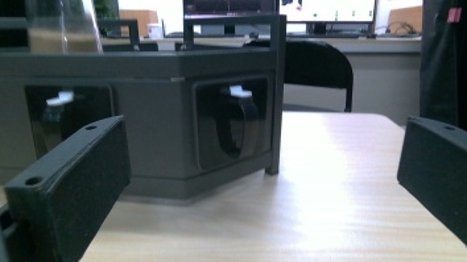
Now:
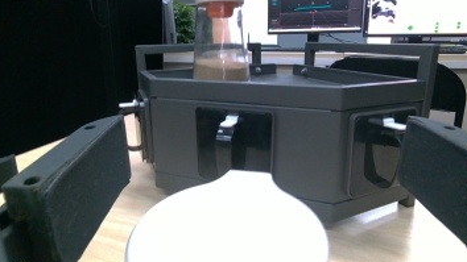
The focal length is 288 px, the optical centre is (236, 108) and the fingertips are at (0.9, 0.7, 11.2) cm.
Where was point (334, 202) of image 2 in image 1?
[185, 177]
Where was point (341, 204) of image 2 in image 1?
[193, 179]
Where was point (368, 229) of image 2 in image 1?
[228, 201]
